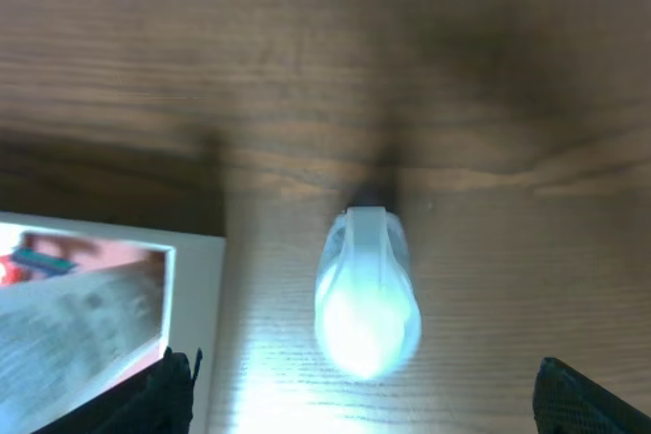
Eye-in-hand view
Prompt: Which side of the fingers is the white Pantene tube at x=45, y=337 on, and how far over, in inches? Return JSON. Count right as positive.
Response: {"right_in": -4.8}

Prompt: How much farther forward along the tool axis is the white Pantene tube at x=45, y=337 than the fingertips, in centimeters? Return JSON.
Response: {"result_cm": 5.9}

